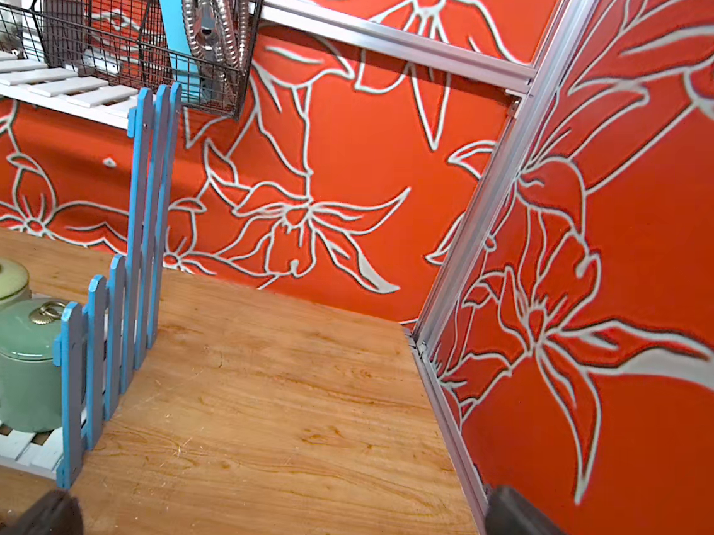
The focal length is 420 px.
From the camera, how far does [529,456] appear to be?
0.517 meters

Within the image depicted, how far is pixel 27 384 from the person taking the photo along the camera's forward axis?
30.3 cm

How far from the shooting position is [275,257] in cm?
70.8

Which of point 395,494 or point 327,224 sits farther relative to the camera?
point 327,224

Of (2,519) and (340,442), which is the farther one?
(340,442)

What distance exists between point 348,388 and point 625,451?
0.286 m

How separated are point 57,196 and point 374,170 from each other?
51.6 cm

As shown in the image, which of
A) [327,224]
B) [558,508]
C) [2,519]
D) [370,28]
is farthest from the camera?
[327,224]

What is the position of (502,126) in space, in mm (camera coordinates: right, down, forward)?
(203, -192, 667)

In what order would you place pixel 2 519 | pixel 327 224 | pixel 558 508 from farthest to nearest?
pixel 327 224, pixel 558 508, pixel 2 519

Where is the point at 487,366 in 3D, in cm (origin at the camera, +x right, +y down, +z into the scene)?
(17.3, 12.8, 62.9)

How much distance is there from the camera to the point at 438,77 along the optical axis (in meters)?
0.625

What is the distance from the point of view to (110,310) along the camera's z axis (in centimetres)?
33.8

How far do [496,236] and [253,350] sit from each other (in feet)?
1.283

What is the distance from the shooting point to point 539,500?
19.32 inches

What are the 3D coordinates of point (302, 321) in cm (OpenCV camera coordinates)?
(-9.0, 8.0, 66.0)

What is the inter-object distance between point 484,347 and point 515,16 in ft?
1.367

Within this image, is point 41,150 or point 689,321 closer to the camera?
point 689,321

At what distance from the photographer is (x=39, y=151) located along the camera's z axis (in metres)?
0.588

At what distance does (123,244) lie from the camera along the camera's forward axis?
0.665 m

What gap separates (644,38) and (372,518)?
20.89 inches

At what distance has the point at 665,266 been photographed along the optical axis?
16.62 inches

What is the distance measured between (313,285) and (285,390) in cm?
24.7
